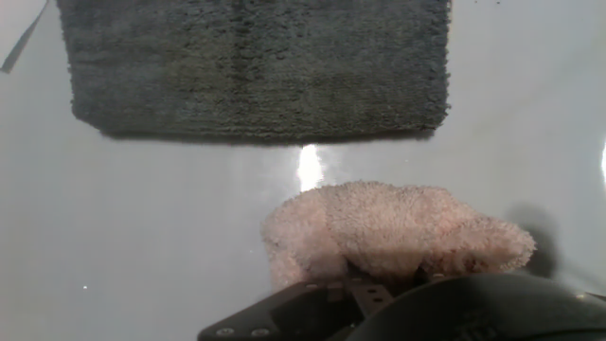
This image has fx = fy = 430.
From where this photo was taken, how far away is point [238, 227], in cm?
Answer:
24 cm
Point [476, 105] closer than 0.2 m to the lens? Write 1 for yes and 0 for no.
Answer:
0
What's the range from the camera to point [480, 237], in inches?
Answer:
6 in
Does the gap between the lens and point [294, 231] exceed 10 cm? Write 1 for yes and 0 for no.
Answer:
1
